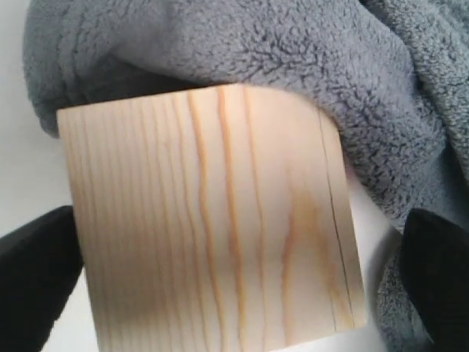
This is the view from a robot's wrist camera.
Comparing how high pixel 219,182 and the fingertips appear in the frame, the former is higher.
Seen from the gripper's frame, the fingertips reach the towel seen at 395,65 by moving 1.9 inches right, 2.1 inches up and 0.9 inches forward.
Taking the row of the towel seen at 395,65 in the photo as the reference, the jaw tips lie below it.
